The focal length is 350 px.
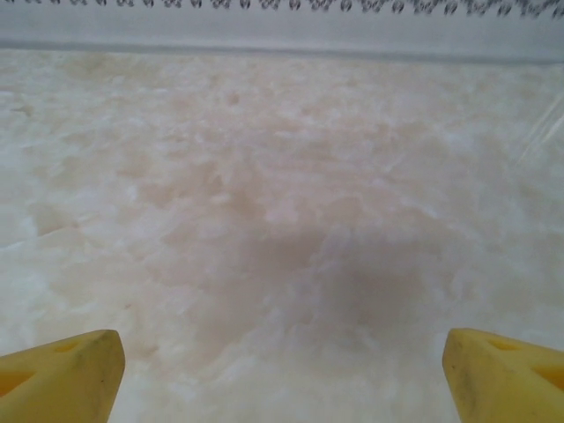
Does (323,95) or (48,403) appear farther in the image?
(323,95)

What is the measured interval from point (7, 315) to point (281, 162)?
0.242m

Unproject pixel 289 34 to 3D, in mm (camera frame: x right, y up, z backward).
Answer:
(9, 227, -432)

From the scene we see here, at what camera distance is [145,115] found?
1.191 feet

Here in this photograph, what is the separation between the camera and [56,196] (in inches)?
11.93

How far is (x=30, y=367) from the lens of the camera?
0.230 feet

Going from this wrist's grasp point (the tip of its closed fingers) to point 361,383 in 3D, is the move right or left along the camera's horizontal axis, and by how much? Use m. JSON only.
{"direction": "right", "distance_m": 0.049}

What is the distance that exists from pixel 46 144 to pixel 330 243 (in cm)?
29.4

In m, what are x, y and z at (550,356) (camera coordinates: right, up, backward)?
(0.056, -0.030, -0.072)

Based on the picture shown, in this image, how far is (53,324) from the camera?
24.0cm

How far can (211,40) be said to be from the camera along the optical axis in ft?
1.464

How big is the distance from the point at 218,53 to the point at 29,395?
44.7 centimetres

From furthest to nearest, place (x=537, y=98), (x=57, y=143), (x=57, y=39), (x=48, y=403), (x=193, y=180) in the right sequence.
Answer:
(x=57, y=39) > (x=537, y=98) > (x=57, y=143) > (x=193, y=180) > (x=48, y=403)

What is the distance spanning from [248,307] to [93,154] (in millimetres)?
218

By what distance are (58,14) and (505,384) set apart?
0.576m

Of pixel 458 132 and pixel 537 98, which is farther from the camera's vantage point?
pixel 537 98

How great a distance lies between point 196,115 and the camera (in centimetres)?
36.1

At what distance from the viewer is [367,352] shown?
22.7 cm

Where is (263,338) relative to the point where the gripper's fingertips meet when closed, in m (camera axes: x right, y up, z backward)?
(-0.013, -0.048, -0.139)

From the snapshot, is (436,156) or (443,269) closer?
(443,269)

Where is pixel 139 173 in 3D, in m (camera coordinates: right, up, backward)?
(-0.131, 0.039, -0.317)

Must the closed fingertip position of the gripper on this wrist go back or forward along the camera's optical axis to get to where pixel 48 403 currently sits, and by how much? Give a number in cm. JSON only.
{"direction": "back", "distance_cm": 2.7}

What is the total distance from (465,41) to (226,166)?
0.336 meters

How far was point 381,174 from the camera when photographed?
0.315 metres

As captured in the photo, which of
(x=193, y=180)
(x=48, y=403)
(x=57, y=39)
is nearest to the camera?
(x=48, y=403)

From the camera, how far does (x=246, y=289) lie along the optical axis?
0.253 metres

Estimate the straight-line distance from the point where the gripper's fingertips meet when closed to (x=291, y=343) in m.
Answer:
0.147
